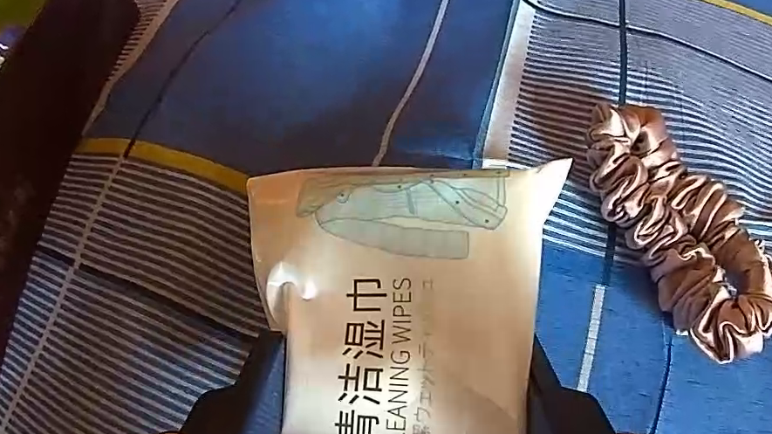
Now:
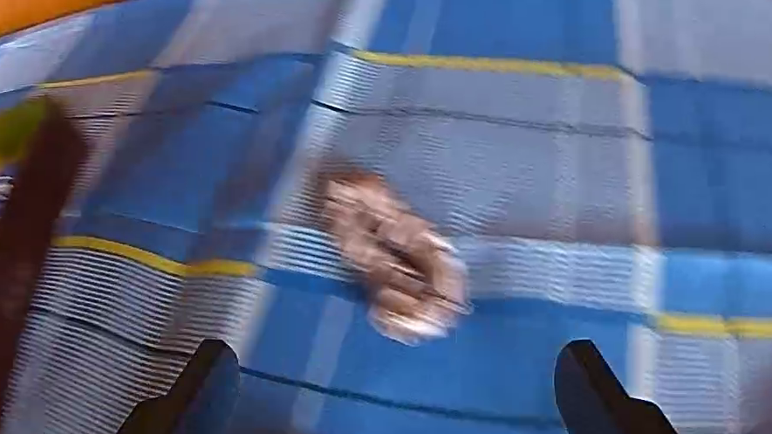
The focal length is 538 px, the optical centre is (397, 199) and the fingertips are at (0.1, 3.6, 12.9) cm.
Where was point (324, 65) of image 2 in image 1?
out of view
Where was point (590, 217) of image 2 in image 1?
out of view
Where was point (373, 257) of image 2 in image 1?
[663, 229]
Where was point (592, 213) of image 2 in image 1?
out of view
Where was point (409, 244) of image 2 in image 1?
[703, 216]
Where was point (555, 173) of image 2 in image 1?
out of view
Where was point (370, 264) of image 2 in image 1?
[659, 238]
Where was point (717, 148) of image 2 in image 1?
out of view
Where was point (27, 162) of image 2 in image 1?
[30, 28]
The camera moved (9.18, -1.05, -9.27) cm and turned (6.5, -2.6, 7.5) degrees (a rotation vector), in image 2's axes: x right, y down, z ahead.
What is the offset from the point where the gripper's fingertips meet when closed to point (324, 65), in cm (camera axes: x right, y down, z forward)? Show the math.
In image 1: out of view, so can't triangulate
Depth ~ 32.4 cm
Right of the camera ~ -4.5 cm
Down from the camera ~ -8.3 cm
From the fingertips = (right, down, depth) - fingertips = (-4.5, -8.3, 32.4) - (0.1, 3.6, 12.9) = (-4.6, -11.9, 19.5) cm
Between the fingers? no
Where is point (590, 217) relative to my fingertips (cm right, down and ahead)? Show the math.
In image 1: out of view, so can't triangulate
Depth ~ 23.6 cm
Right of the camera ~ 8.9 cm
Down from the camera ~ 0.8 cm
From the fingertips = (right, down, depth) - fingertips = (8.9, 0.8, 23.6) - (0.1, 3.6, 12.9) = (8.8, -2.8, 10.7) cm
Between the fingers? no
